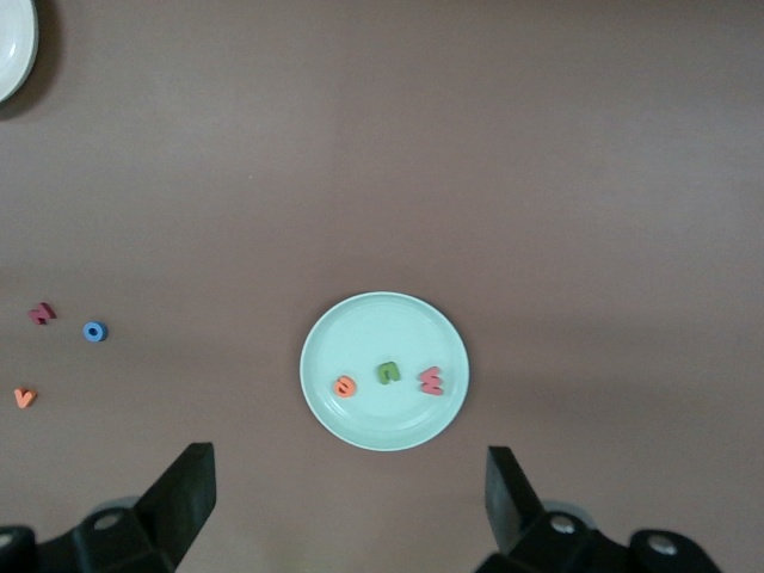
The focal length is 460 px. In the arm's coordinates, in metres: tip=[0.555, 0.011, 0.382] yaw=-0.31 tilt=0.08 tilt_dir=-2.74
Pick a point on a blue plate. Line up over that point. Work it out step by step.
Blue plate: at (375, 339)
Going straight down, the gripper lands at: (393, 283)
Error right in the image ~ -0.022 m
Error up in the image ~ -0.068 m
Image right, in the arm's axes = (cos(yaw), sin(yaw)) = (cos(-0.31), sin(-0.31)) = (0.952, -0.305)
Image up, in the arm's axes = (-sin(yaw), cos(yaw)) = (0.305, 0.952)
Move = error right * image right + error up * image up = -0.022 * (0.952, -0.305) + (-0.068) * (0.305, 0.952) = (-0.042, -0.058) m
Target = tip + move = (0.555, 0.011) + (-0.042, -0.058) = (0.513, -0.047) m
Length of the move = sqrt((-0.042)**2 + (-0.058)**2) = 0.072 m
Lined up before the move (within 0.02 m)? 0.072 >= 0.02, so no
